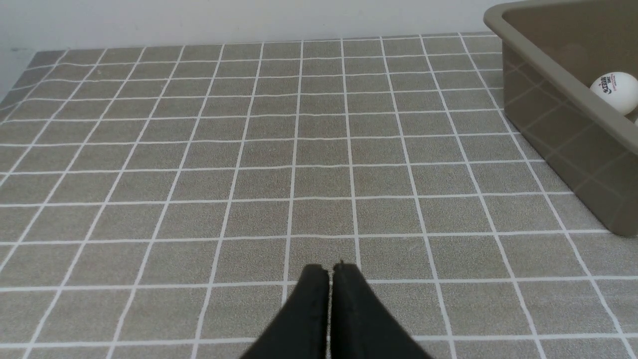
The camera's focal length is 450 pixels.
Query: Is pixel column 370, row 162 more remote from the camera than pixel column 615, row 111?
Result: yep
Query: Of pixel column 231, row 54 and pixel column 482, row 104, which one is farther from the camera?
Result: pixel column 231, row 54
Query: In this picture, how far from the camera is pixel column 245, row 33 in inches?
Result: about 22.7 in
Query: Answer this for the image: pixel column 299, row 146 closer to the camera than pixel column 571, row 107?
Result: nope
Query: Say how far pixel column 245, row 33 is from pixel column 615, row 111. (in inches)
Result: about 17.3 in
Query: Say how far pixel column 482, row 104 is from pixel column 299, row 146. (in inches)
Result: about 7.8 in
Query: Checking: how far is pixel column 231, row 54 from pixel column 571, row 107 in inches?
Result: about 14.8 in
